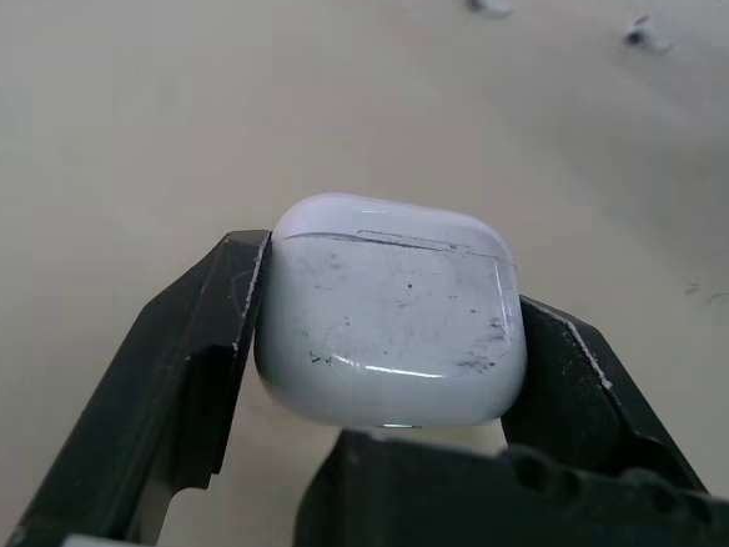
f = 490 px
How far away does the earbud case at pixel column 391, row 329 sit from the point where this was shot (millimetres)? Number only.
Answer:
81
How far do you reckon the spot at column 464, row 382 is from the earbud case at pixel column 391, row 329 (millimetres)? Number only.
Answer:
14
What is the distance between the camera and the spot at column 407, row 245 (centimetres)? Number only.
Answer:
8.9
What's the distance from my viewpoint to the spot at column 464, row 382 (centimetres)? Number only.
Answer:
7.9
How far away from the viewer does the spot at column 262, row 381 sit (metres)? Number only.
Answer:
0.082
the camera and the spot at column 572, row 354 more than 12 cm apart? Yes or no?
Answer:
no
